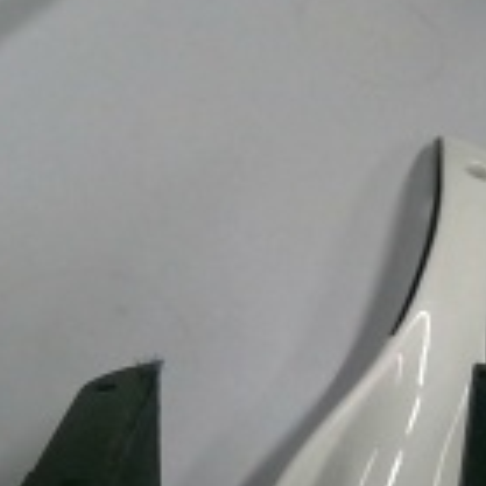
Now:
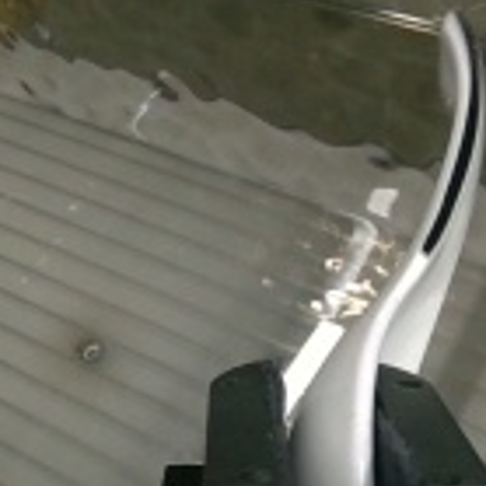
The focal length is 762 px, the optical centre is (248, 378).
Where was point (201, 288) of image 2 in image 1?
out of view
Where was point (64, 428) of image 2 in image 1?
out of view
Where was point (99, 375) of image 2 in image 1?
out of view
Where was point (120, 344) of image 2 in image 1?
out of view
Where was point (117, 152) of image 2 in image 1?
out of view
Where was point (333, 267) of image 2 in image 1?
out of view
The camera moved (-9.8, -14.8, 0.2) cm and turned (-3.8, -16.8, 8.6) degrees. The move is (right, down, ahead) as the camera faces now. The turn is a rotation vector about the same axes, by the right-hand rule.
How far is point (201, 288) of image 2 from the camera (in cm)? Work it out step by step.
In image 1: out of view, so can't triangulate
Estimated depth ~ 22.8 cm
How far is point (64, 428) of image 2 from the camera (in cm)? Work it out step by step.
In image 1: out of view, so can't triangulate
Estimated depth ~ 21.5 cm
